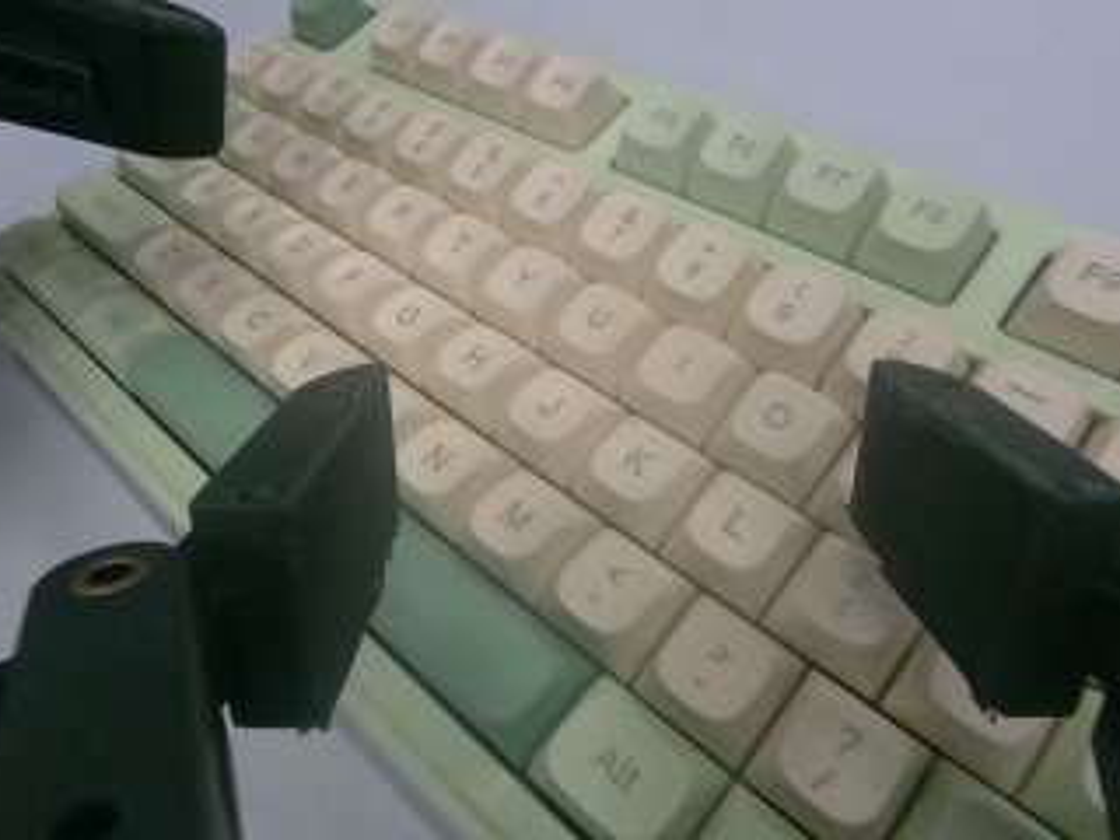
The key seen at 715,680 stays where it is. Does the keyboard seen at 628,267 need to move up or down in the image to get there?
down

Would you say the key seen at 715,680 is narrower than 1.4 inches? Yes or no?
yes

